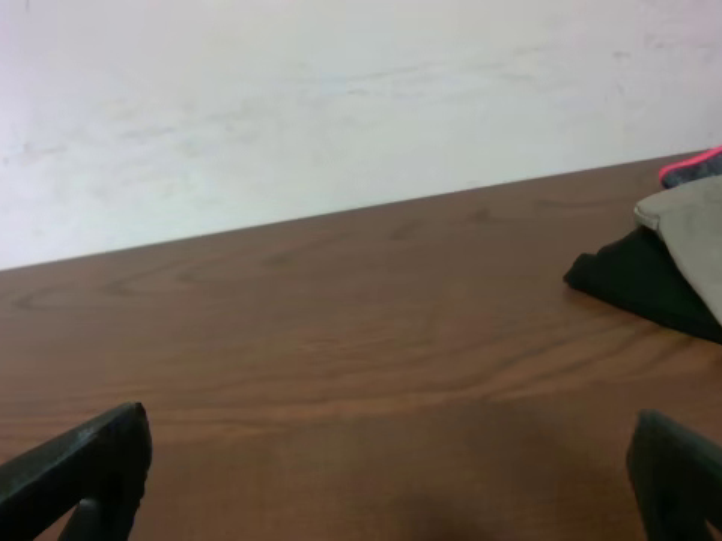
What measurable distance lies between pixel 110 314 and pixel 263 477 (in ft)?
0.99

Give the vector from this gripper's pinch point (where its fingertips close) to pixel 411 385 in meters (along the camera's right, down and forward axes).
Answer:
(0.030, 0.046, 0.244)

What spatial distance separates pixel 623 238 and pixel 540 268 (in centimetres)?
7.7

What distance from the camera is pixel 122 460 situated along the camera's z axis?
0.288 feet

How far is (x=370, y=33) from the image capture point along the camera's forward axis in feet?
1.67

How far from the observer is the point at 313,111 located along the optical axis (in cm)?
55.5

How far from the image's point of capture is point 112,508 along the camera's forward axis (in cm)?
8.6

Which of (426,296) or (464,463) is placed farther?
(426,296)

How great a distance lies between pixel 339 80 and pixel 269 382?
0.34 meters

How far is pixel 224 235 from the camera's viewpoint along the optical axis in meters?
0.63

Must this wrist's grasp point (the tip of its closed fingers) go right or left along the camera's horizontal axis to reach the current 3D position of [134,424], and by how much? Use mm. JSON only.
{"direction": "left", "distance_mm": 47}

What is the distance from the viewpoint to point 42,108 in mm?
568

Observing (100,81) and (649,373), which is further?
(100,81)

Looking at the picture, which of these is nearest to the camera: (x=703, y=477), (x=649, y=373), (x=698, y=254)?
(x=703, y=477)

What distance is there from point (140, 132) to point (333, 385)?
15.87 inches

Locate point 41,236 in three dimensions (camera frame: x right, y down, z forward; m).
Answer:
(-0.416, -0.044, 0.657)

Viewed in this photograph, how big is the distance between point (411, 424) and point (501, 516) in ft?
0.26

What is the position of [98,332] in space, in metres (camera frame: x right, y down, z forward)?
(-0.254, 0.061, 0.487)

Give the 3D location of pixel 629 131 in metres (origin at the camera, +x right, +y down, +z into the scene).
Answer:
(0.313, -0.162, 0.548)

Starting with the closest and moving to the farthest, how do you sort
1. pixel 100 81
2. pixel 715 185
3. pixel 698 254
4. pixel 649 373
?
pixel 649 373 < pixel 698 254 < pixel 715 185 < pixel 100 81

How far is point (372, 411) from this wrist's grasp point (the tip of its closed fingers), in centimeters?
24.0

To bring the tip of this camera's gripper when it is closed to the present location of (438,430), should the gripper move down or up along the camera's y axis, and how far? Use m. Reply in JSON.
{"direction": "down", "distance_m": 0.065}

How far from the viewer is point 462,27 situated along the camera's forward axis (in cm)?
50.2

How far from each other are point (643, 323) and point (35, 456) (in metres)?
0.37

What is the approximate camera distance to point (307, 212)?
0.62 m

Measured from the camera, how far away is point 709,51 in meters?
0.50

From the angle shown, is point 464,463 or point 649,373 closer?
point 464,463
